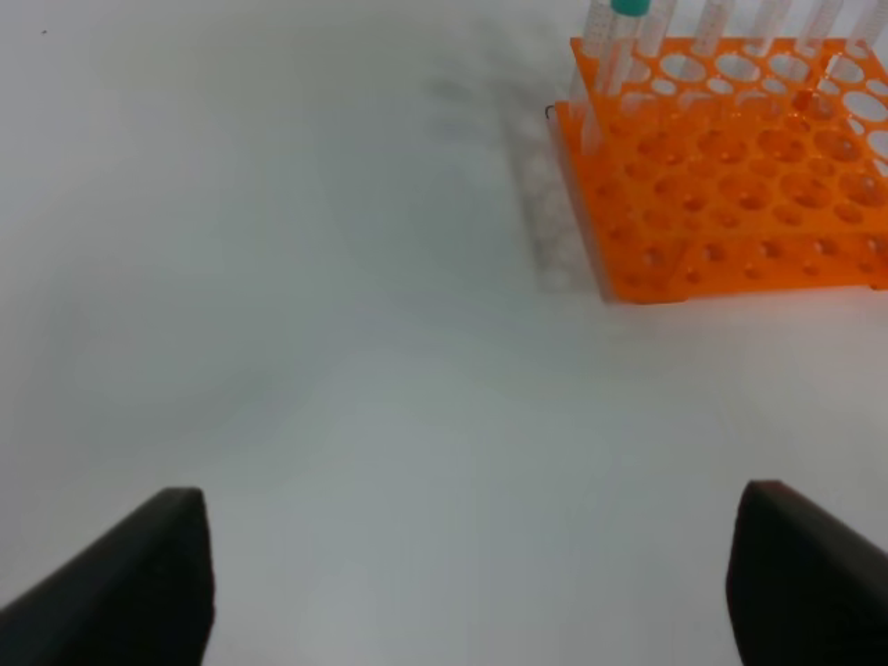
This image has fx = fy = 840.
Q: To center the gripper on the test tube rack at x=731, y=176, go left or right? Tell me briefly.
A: Right!
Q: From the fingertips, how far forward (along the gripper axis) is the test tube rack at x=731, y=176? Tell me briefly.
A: Around 33.5 centimetres to go.
